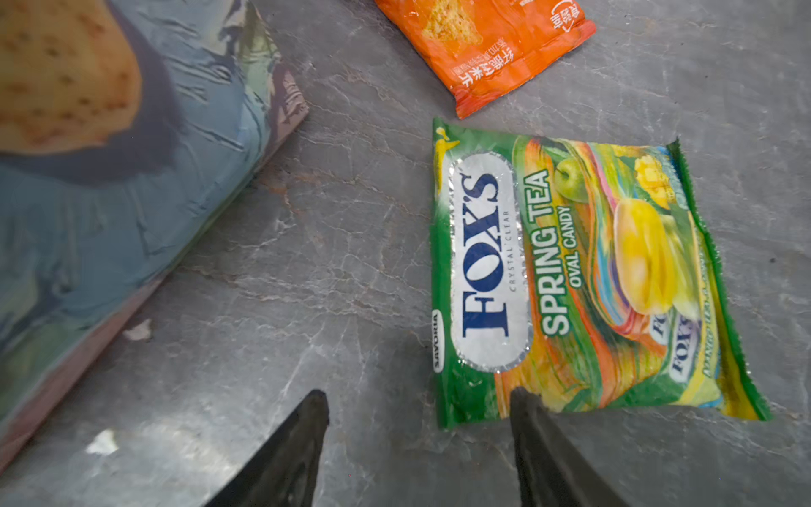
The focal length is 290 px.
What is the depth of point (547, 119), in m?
0.19
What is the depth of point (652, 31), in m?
0.23
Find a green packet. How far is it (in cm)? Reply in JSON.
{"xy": [578, 287], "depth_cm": 12.5}
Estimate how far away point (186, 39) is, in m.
0.08
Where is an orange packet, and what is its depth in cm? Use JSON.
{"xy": [488, 44], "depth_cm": 19.0}
